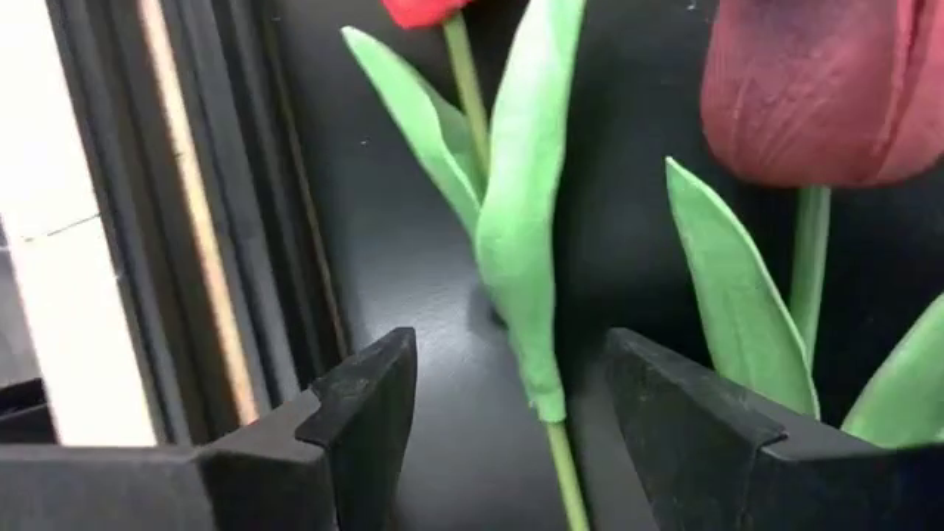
**Which way should the camera pan to bring the red tulip at 823,81 to the middle of the frame: right or left?**
right

**Scanning the photo from top to bottom, which of the red tulip at 823,81 or the green tulip stem at 811,242 would you reach first?**
the red tulip

**Pushing the green tulip stem at 811,242 from its left side in the image, would it travel toward the edge or the middle of the photo?**
the edge

